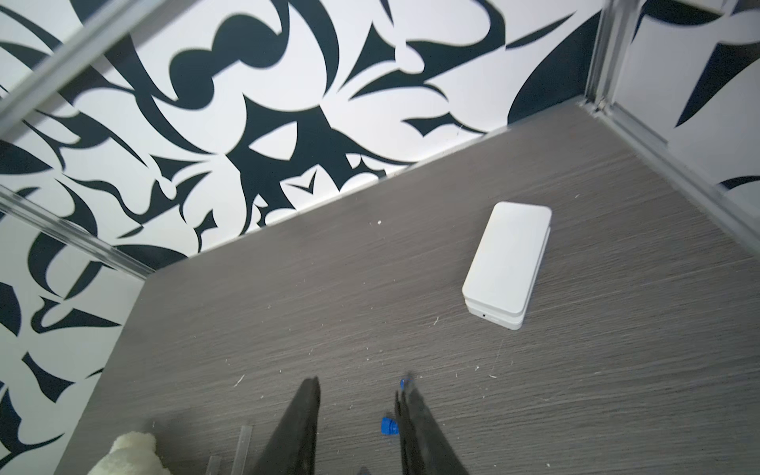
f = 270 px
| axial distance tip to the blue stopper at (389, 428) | 127 millimeters |
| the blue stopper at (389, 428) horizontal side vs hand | right |
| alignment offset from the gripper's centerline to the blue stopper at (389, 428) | right by 25 millimeters; down by 239 millimeters |
